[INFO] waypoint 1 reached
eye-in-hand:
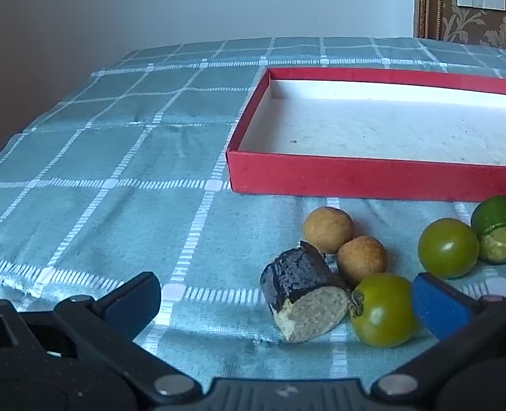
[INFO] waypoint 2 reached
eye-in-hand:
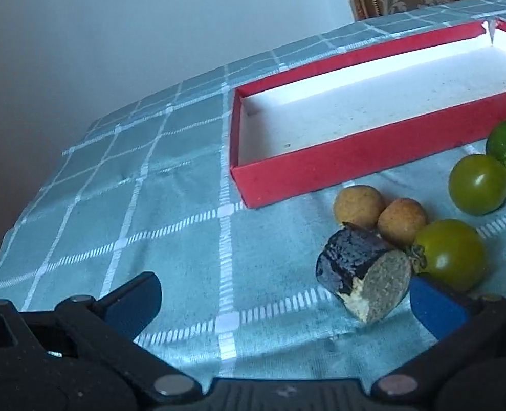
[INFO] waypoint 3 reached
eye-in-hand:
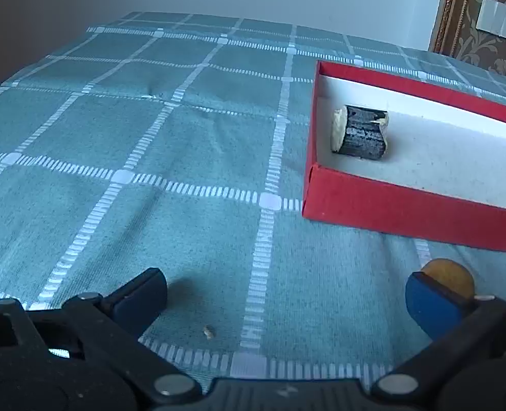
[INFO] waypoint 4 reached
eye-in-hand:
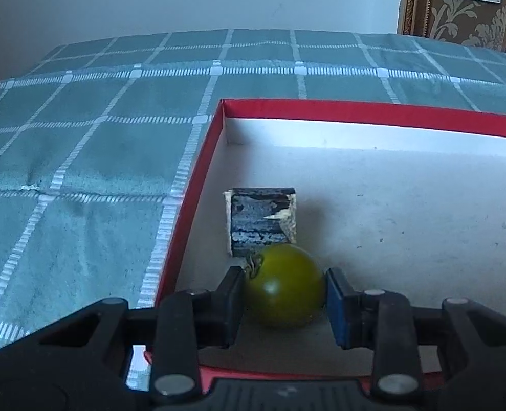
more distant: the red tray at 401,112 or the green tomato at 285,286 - the red tray
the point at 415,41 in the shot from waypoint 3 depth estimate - 82 centimetres
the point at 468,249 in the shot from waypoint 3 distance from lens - 20 centimetres
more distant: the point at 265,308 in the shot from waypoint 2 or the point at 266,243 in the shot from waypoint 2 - the point at 266,243 in the shot from waypoint 2
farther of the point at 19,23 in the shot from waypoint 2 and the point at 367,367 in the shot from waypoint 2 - the point at 19,23 in the shot from waypoint 2
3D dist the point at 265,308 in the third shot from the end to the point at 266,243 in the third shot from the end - 5 centimetres
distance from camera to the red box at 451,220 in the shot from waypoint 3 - 19 centimetres
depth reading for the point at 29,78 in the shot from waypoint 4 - 41 centimetres
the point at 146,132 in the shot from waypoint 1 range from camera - 37 centimetres
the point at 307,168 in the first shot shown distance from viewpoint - 24 centimetres
